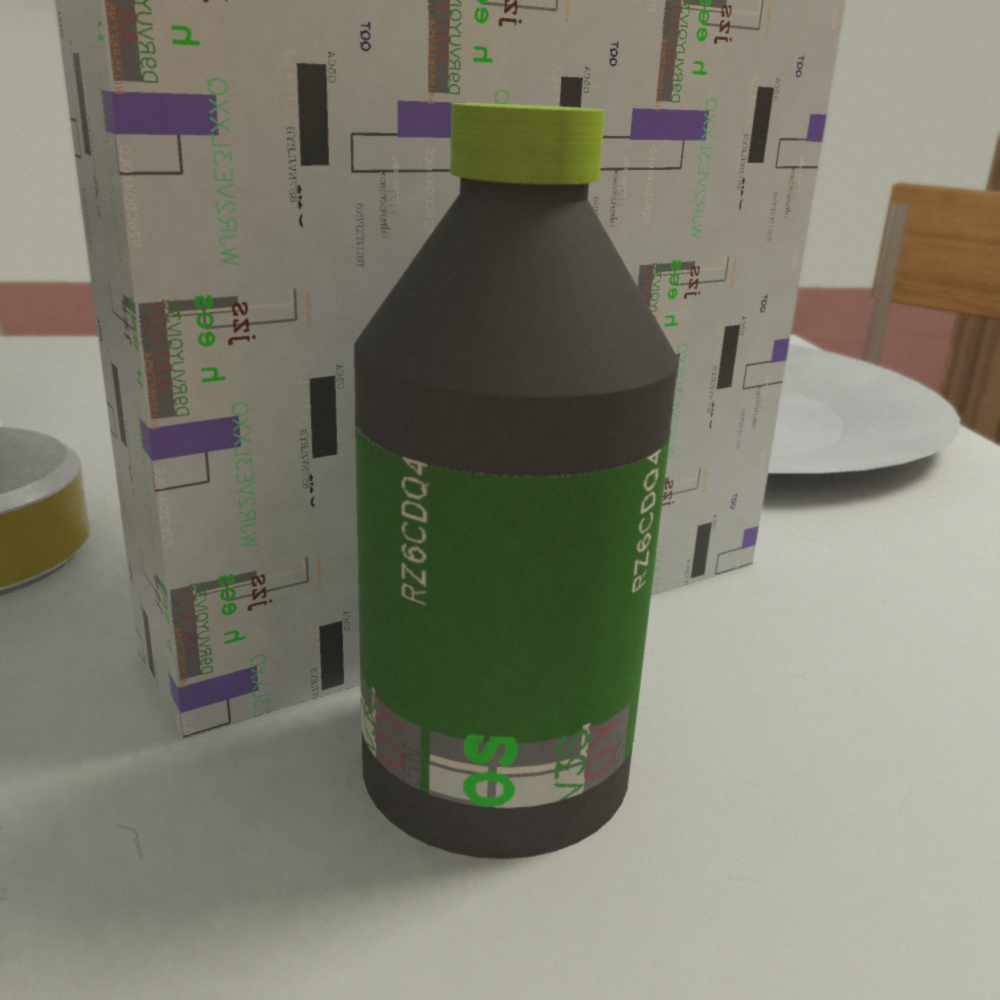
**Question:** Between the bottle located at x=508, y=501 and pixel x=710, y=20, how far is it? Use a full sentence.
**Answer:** The distance separating pixel x=710, y=20 and the bottle located at x=508, y=501 is roughly 16.2 cm.

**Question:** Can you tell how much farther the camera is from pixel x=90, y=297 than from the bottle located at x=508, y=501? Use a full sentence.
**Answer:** The range offset of pixel x=90, y=297 beyond the bottle located at x=508, y=501 is 416.4 cm.

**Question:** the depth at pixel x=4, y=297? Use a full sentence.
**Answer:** In this image, the depth of pixel x=4, y=297 is roughly 427.5 cm.

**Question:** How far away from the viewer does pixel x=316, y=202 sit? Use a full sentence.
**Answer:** The distance between the camera and pixel x=316, y=202 comes out to 22.0 cm.

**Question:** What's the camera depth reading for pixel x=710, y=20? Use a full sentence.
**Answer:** The picture puts pixel x=710, y=20 at a depth of 26.0 cm.

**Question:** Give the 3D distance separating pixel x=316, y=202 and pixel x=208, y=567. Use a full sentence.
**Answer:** From pixel x=316, y=202 to pixel x=208, y=567 it is 9.2 cm.

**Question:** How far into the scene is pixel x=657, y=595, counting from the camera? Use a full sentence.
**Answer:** In this image, the depth of pixel x=657, y=595 is roughly 33.6 cm.

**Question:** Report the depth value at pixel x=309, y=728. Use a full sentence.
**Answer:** Looking through the camera, pixel x=309, y=728 is about 25.9 cm away.

